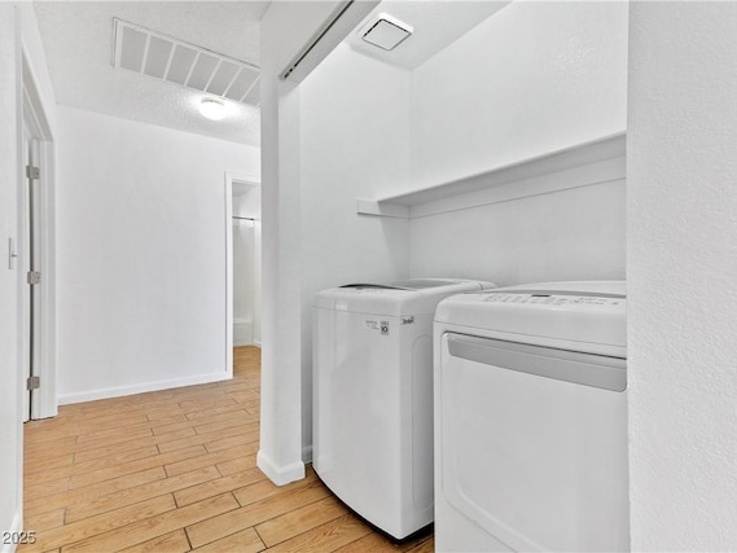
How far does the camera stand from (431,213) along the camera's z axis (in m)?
2.07

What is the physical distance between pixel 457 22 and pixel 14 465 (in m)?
2.60

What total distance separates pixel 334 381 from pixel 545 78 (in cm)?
158

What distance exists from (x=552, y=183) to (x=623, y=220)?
311 millimetres

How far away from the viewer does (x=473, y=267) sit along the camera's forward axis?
184 centimetres

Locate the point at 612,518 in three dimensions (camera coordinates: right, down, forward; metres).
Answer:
(0.48, 0.48, 0.72)

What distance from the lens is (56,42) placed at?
207 cm

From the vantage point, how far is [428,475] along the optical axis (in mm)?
1300

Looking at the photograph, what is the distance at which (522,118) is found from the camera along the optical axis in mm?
1673

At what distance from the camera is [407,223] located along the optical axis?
224cm

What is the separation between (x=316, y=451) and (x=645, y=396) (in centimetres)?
148

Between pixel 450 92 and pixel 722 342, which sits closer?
pixel 722 342

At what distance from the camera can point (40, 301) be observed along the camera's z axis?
254 centimetres

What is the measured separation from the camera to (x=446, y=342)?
3.60 feet

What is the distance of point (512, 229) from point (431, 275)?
54 centimetres

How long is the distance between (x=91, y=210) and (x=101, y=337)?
980mm

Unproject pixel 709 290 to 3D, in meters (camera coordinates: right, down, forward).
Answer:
(0.40, 0.02, 0.42)

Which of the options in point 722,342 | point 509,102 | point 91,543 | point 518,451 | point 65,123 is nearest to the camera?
point 722,342

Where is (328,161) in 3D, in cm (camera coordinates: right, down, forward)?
(-21, -61, 198)

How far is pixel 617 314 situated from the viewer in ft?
2.38

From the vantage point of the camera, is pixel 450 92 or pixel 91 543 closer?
pixel 91 543

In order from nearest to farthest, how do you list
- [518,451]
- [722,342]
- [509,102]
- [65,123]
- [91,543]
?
1. [722,342]
2. [518,451]
3. [91,543]
4. [509,102]
5. [65,123]

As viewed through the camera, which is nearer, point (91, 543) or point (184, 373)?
point (91, 543)
